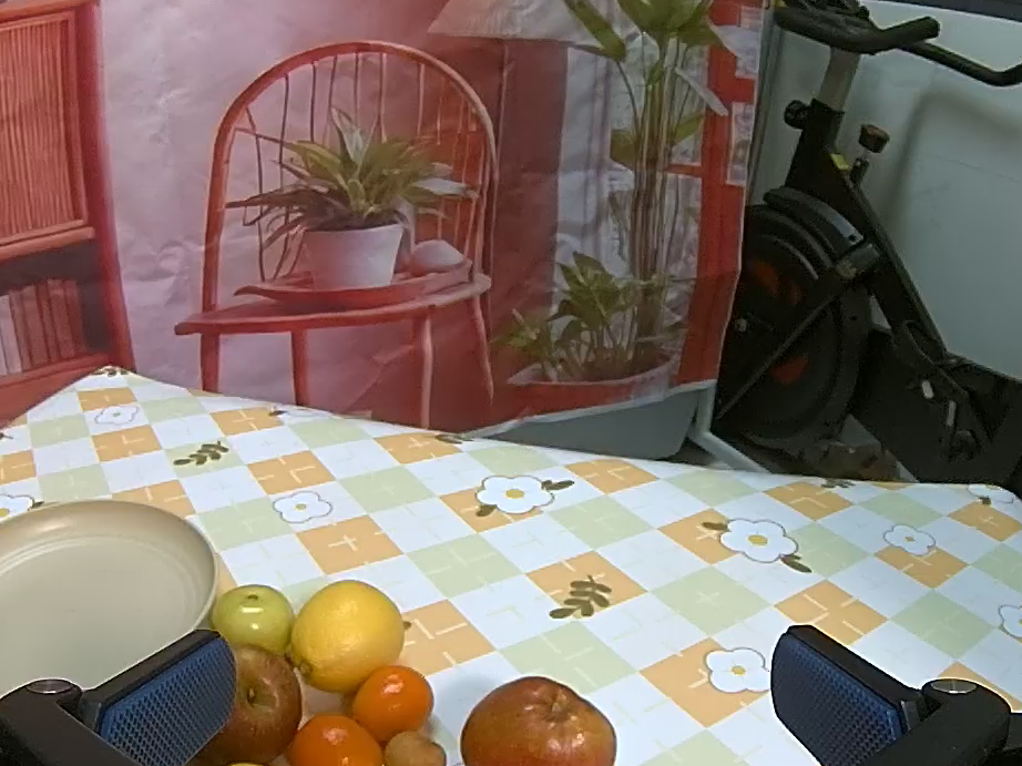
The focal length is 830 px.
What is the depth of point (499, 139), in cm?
112.0
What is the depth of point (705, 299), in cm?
143.9
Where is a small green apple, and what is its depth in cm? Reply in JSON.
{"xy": [248, 613], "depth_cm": 41.8}
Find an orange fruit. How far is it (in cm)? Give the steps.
Location: (396, 698)
Edges: (367, 677), (419, 726)
Size in pixels = √((419 - 367)² + (726 - 677)²) = 71 px
Real size ≈ 3.5 cm
Distance = focal length · real size / size in pixels = 830 · 3.5 / 71 = 40.9 cm
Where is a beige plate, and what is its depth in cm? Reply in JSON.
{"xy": [82, 588], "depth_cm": 47.2}
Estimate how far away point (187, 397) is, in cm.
74.1
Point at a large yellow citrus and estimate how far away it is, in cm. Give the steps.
Location: (347, 633)
Edges: (316, 593), (370, 671)
Size in pixels = √((370 - 316)² + (671 - 593)²) = 95 px
Real size ≈ 4.9 cm
Distance = focal length · real size / size in pixels = 830 · 4.9 / 95 = 42.8 cm
